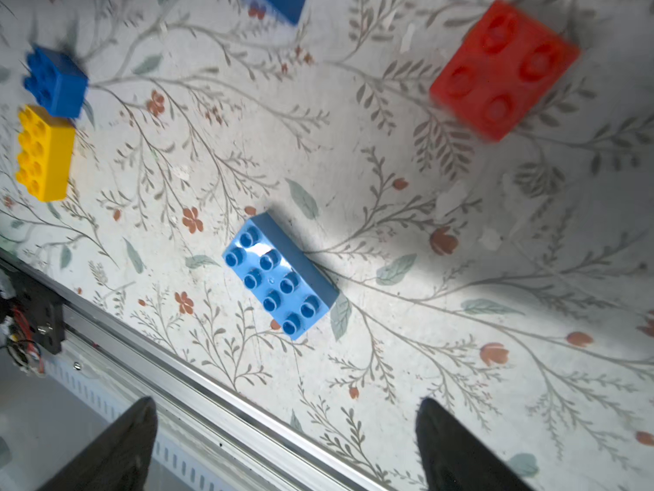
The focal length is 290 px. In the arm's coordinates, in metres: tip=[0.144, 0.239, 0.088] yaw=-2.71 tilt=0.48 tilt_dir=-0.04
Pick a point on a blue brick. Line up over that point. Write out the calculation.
Blue brick: at (294, 292)
Spot straight below the gripper: (351, 308)
Offset right in the image ≈ -0.027 m
Offset up in the image ≈ 0.011 m
Image right, in the arm's axes = (cos(yaw), sin(yaw)) = (cos(-2.71), sin(-2.71)) = (-0.908, -0.418)
Image up, in the arm's axes = (-sin(yaw), cos(yaw)) = (0.418, -0.908)
Move = offset right × image right + offset up × image up = -0.027 × (-0.908, -0.418) + 0.011 × (0.418, -0.908) = (0.029, 0.001) m
Target = tip + move = (0.144, 0.239) + (0.029, 0.001) = (0.173, 0.240) m
Distance to move = √(0.029² + 0.001²) = 0.029 m
Lined up already (within 0.02 m)? 0.029 ≥ 0.02, so no
